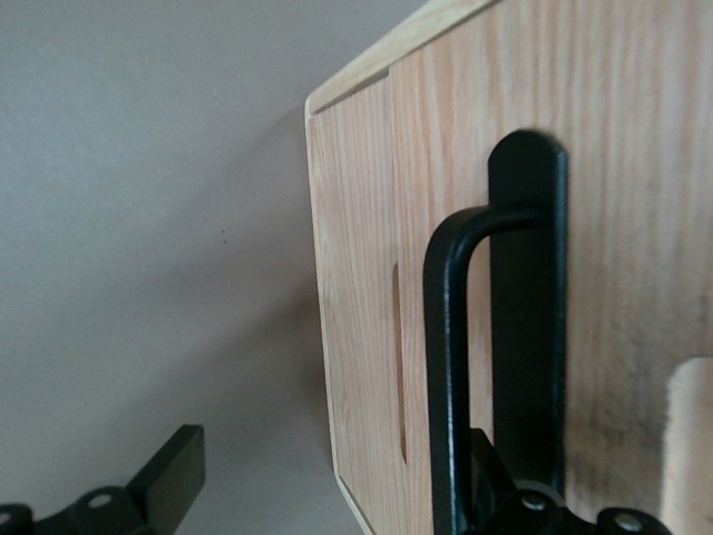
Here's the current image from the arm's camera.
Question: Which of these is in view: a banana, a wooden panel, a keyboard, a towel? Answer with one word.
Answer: Panel

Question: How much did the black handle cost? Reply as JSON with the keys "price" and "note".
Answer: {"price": null, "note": "The photo can't show what the handle cost."}

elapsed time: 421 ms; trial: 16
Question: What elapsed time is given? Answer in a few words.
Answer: 421 ms

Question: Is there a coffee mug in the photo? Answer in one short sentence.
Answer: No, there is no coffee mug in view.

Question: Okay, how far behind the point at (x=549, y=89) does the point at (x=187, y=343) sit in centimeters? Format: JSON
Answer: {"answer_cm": 20.6}

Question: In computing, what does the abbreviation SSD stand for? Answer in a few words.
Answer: Solid-state drive

